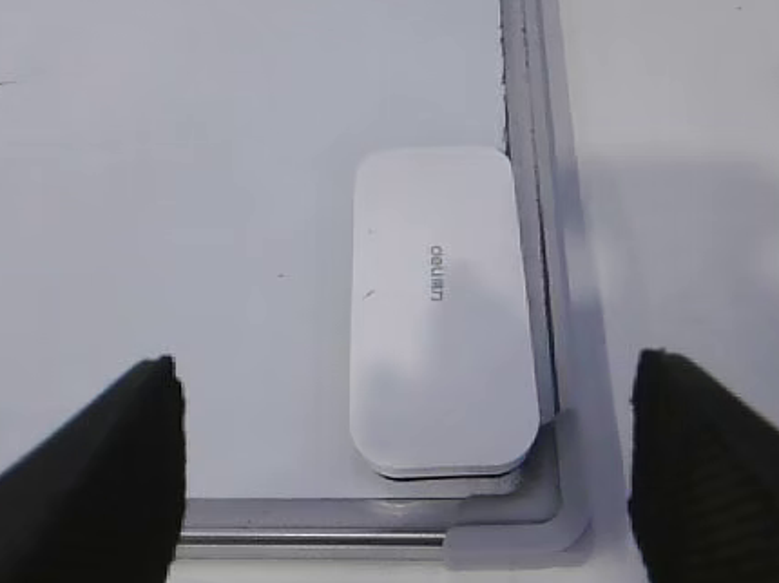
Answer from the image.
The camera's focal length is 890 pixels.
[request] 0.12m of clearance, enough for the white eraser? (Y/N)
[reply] Y
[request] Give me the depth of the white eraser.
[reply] 0.314m
